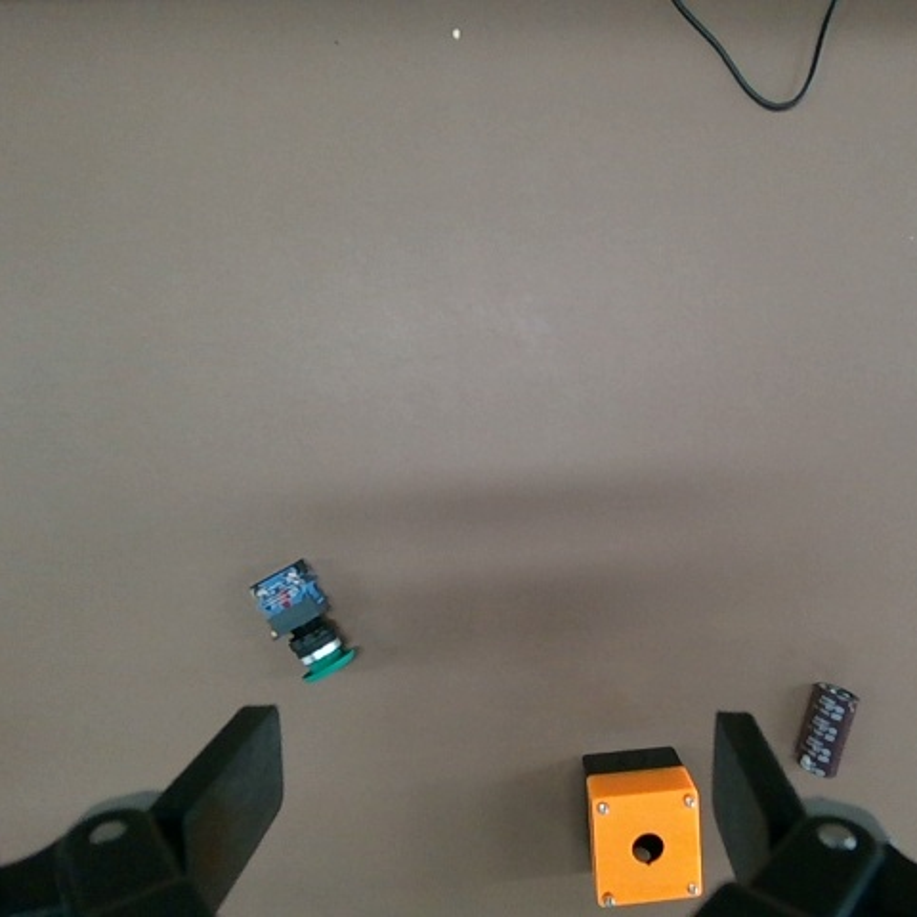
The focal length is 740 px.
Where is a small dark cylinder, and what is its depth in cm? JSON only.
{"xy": [828, 728], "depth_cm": 54.6}
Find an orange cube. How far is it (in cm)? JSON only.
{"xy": [646, 837], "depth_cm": 51.0}
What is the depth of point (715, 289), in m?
0.528
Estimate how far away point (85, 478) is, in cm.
50.6
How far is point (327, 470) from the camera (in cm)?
51.8
